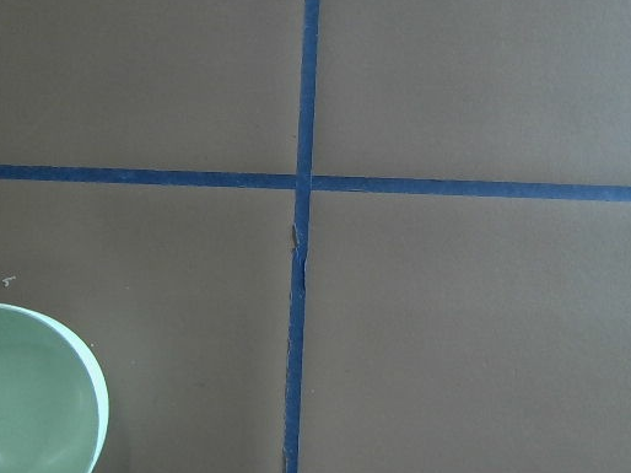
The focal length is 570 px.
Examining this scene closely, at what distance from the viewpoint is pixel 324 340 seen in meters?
0.378

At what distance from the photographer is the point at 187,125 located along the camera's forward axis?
0.385 metres

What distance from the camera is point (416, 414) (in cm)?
37.5

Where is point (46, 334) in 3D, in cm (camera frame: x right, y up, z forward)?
(-17.3, -6.3, 36.2)

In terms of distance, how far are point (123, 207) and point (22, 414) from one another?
153mm

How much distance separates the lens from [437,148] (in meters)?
0.381

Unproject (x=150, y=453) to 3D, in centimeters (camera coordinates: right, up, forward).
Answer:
(-11.1, -14.6, 37.9)

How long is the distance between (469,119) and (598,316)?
0.154 m

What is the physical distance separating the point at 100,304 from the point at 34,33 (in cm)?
19.2

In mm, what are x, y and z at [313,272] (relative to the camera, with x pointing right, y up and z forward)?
(-1, -24, 380)

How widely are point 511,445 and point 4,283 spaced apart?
357mm

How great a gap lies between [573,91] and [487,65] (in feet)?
0.194

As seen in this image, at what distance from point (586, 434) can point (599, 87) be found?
228mm

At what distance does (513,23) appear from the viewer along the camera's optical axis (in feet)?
1.254

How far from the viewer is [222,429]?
14.88 inches

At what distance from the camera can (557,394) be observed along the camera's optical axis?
37.3 centimetres

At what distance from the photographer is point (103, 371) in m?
0.382

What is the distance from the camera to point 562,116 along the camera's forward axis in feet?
1.245
